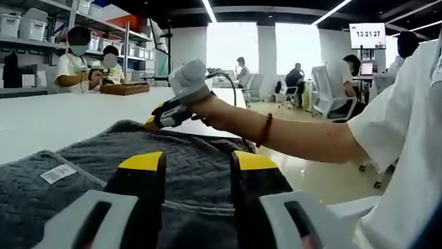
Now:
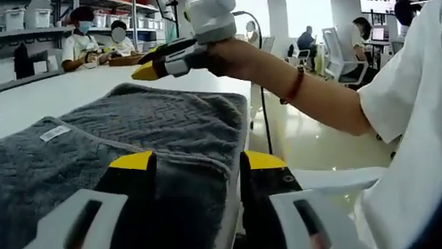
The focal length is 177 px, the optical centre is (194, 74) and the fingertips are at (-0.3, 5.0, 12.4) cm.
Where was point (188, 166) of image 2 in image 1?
[224, 218]
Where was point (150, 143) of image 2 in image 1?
[174, 193]
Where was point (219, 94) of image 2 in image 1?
[227, 139]
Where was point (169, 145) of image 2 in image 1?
[195, 195]
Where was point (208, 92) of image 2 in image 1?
[215, 137]
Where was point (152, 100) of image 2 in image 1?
[158, 142]
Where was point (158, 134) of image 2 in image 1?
[179, 183]
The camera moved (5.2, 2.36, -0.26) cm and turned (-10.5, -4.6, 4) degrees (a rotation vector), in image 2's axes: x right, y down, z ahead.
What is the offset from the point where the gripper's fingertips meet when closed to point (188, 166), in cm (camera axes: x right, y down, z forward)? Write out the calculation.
Match in image 1: (224, 218)
Lens distortion: too large to triangulate
Depth ≈ 14.5 cm
Right of the camera ≈ -0.6 cm
Down from the camera ≈ 8.3 cm
Offset = (right, down, depth) - fingertips = (-0.6, 8.3, 14.5) - (-0.3, 5.0, 12.4) = (-0.3, 3.3, 2.1) cm
Between the fingers? no
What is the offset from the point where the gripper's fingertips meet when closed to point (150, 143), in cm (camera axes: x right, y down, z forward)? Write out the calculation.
Match in image 1: (174, 193)
Lens distortion: large, but it mostly cancels out here
Corrected for the turn = (174, 193) rotated by (10.5, 4.6, -4) degrees = (196, 151)
Disparity in x = 196 - 150 = 46 px
Pixels from centre = 196 - 194 = 2 px
Depth = (focal length × move right - pixels from centre × move ahead) / disparity = (177 × 5.2 - 2 × (-0.26)) / 46 = (920.4 - (-0.52)) / 46 = 920.92 / 46 = 20.0 cm
Right of the camera ≈ -5.4 cm
Down from the camera ≈ 8.4 cm
Offset = (right, down, depth) - fingertips = (-5.4, 8.4, 20.0) - (-0.3, 5.0, 12.4) = (-5.1, 3.4, 7.6) cm
Between the fingers? no
